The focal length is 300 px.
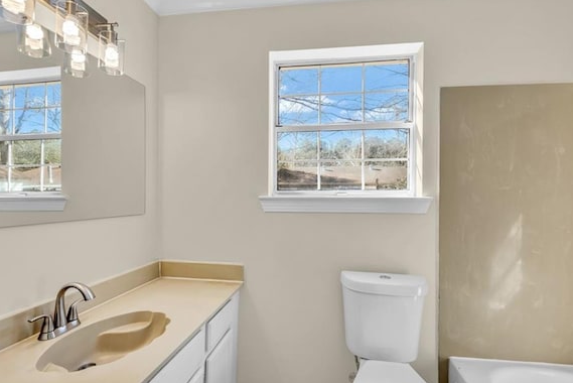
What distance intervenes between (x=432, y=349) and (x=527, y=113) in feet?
4.59

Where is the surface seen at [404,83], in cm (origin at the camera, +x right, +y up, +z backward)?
(72, 66, -186)

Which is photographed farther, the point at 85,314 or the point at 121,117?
the point at 121,117

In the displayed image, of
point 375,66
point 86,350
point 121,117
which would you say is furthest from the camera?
point 375,66

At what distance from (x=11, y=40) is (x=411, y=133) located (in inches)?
73.5

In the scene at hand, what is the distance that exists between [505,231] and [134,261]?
6.80 ft

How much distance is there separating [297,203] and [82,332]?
3.80ft

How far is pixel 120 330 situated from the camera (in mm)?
1306

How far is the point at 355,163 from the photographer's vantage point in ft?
6.18

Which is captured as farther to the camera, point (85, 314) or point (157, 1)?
point (157, 1)

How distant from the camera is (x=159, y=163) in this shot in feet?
6.35

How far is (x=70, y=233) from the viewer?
133 centimetres

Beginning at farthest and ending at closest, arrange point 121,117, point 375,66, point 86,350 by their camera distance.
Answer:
point 375,66, point 121,117, point 86,350

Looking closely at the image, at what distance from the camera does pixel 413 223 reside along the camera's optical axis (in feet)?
5.57

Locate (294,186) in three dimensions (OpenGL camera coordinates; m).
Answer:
(0.05, 0.03, -1.94)

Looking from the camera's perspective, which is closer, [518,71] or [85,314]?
[85,314]

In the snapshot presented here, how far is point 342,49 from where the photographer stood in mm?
1810

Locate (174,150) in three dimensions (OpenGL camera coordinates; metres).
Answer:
(-0.70, 0.26, -1.92)

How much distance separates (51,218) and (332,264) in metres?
1.37

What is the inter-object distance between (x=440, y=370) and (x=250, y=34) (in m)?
2.26

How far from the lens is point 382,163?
6.12 feet

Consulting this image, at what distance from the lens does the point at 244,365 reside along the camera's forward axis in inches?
72.3

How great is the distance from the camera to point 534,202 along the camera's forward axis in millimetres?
1627
